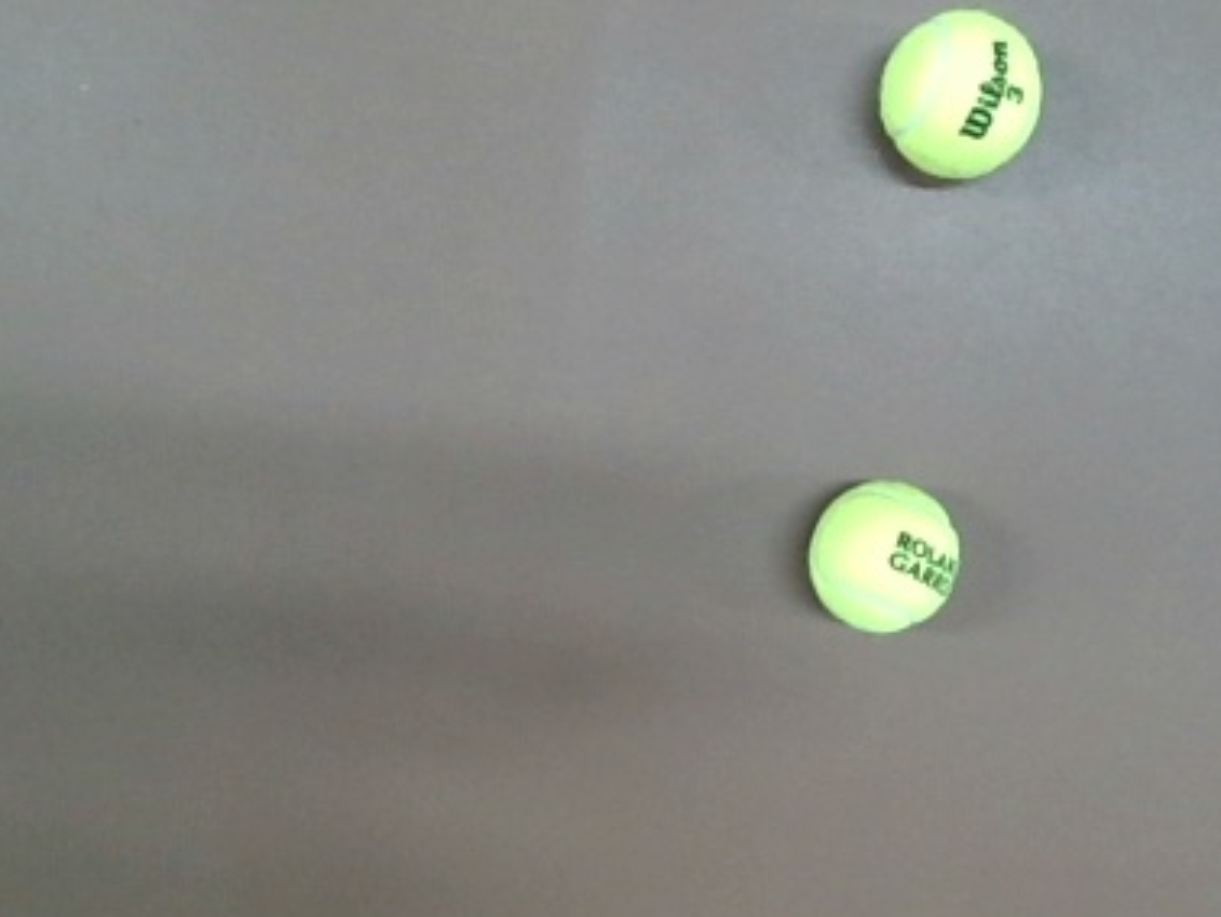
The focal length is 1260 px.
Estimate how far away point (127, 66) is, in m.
0.571
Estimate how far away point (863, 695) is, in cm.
62.3
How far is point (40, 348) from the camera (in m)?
0.598
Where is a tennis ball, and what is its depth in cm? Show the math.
Pixel: (960, 89)
Endpoints: (961, 11), (961, 176)
Size in the image = 176 - 11 = 165 px
Real size ≈ 6.6 cm
Distance = focal length · real size / size in the image = 1260 · 6.6 / 165 = 50.4 cm
